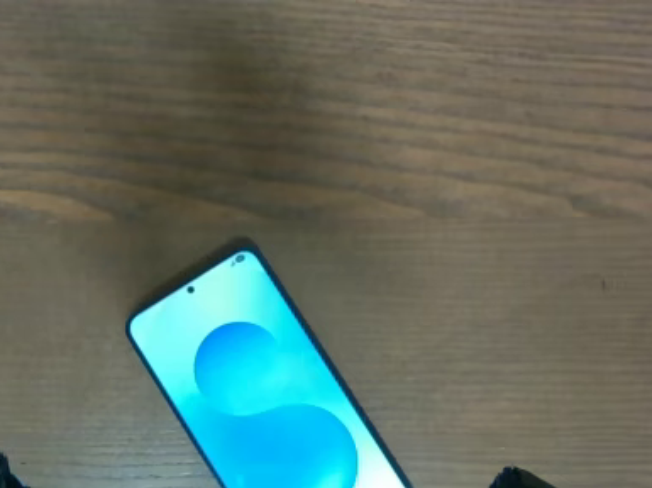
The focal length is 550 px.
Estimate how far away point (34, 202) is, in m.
0.275
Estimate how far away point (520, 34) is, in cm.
30.2
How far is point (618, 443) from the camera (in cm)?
27.8
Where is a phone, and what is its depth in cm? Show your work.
Location: (298, 458)
Edge pixels: (206, 461), (339, 375)
Apparent span = √((339 − 206)² + (461 − 375)²) = 158 px
Physical span ≈ 7.4 cm
Distance = focal length × physical span ÷ apparent span = 550 × 7.4 ÷ 158 = 25.8 cm
